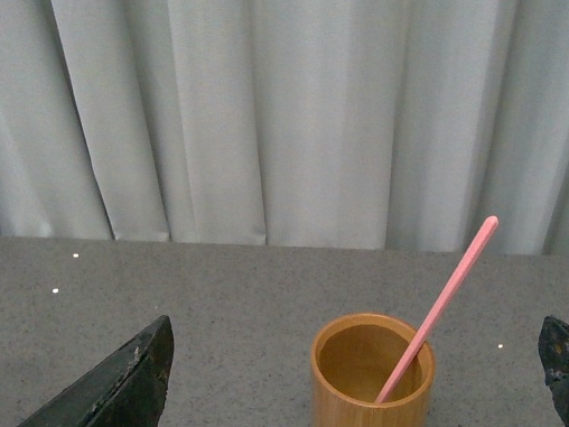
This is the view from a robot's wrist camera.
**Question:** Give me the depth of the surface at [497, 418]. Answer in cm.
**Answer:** 38.0 centimetres

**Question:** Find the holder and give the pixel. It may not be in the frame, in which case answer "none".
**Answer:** [372, 425]

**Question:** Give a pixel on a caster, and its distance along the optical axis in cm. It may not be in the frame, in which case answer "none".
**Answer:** none

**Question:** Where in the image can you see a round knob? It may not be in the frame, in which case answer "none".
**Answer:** none

